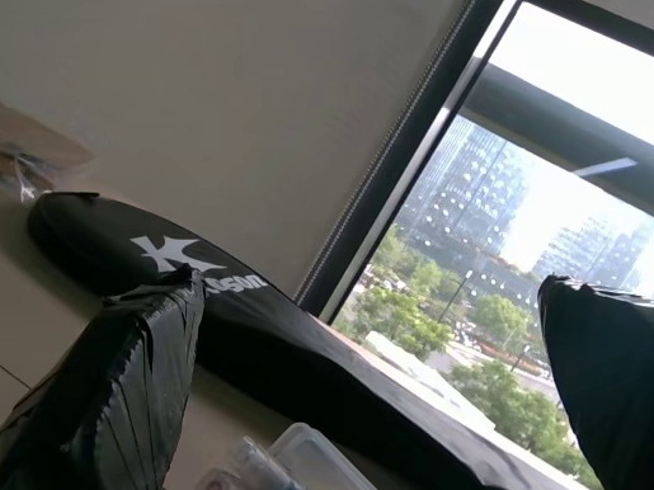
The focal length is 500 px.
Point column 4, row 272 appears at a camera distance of 33.0 cm.
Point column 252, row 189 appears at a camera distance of 83.1 cm.
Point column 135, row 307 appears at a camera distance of 7.3 cm.
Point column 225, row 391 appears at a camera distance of 33.1 cm.
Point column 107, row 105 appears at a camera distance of 84.0 cm.
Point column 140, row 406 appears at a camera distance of 6.7 cm.
